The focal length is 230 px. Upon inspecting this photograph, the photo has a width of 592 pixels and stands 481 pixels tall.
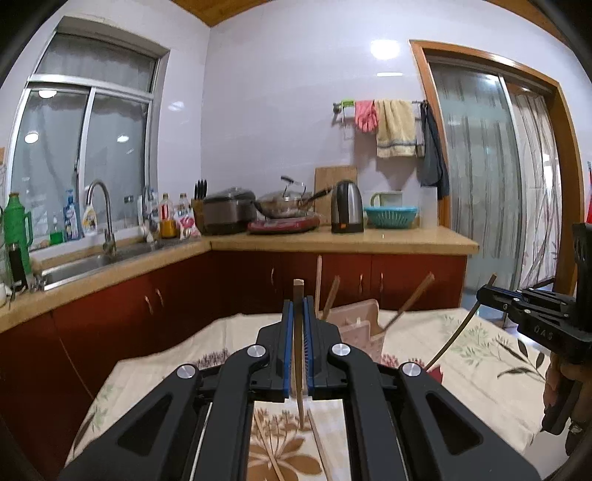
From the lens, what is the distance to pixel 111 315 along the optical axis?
0.521m

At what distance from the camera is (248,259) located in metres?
0.960

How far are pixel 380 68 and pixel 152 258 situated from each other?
1.630 meters

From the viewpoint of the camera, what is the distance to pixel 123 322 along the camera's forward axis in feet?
1.835

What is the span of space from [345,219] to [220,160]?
1138 millimetres

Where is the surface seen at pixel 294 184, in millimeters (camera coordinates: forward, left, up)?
(1036, 14, 300)

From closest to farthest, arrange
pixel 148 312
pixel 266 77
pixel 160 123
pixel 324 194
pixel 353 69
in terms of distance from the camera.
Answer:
1. pixel 148 312
2. pixel 324 194
3. pixel 353 69
4. pixel 160 123
5. pixel 266 77

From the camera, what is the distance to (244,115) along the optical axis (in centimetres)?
142.0

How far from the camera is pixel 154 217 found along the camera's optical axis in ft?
3.707

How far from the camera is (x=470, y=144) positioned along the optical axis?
114.1cm

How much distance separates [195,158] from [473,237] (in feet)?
7.151

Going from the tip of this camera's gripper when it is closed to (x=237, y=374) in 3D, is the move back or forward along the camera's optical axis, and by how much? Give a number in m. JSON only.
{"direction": "back", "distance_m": 0.069}

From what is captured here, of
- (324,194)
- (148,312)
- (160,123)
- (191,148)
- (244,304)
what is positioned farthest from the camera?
(191,148)

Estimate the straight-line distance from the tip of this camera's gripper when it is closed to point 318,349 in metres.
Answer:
0.055

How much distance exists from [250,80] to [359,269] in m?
1.563

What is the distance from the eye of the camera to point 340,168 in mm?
1262

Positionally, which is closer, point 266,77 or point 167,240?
point 167,240

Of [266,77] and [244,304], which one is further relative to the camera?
[266,77]

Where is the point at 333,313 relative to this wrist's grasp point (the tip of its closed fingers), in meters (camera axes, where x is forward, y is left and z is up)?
(0.257, -0.064, -0.080)

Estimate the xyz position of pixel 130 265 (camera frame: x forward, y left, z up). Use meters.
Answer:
(0.606, 0.555, -0.057)

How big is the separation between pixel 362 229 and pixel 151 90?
180.7 cm

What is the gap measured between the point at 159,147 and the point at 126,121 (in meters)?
0.369

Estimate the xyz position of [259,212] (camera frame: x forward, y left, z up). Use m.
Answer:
(1.191, 0.204, 0.195)

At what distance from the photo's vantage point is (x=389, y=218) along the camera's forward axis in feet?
3.268

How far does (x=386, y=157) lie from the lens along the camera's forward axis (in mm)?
1115

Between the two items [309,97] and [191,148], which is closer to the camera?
[309,97]

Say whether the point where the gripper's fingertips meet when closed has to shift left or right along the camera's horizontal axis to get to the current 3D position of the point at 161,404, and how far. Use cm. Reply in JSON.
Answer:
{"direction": "left", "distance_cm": 3.9}
